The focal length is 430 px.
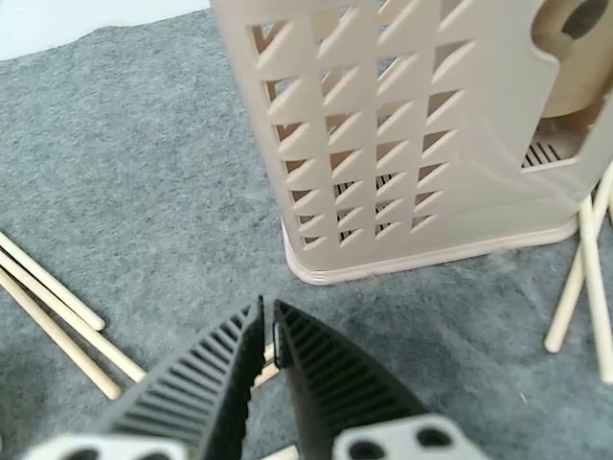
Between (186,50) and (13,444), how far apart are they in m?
0.261

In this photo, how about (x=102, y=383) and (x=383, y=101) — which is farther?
(x=102, y=383)

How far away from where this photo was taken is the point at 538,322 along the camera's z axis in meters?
0.172

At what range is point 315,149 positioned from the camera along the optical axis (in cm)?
13.6

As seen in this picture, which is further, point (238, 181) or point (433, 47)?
point (238, 181)

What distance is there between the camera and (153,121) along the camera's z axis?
279 millimetres

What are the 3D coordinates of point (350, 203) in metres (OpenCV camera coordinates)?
(0.017, -0.011, 0.160)

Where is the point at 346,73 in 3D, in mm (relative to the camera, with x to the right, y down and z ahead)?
(11, -44, 119)

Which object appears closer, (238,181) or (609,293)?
(609,293)

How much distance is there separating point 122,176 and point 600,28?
236 millimetres

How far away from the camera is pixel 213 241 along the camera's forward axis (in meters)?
0.222

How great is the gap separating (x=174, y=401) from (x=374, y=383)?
3.9 centimetres

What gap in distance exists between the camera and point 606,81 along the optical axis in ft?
0.451

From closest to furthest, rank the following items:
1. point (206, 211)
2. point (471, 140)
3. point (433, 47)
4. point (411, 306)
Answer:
1. point (433, 47)
2. point (471, 140)
3. point (411, 306)
4. point (206, 211)

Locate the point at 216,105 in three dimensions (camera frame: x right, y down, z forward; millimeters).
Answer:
(-56, -81, 276)

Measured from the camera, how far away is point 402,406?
0.262 ft

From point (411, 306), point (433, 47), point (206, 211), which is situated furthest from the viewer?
point (206, 211)

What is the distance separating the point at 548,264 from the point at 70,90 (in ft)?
1.056

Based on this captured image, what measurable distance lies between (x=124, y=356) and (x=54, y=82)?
0.234m

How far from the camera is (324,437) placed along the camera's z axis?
7.4cm

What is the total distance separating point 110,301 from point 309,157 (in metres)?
0.137

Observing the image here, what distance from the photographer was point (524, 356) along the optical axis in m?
0.167

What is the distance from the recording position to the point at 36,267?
23.1 centimetres
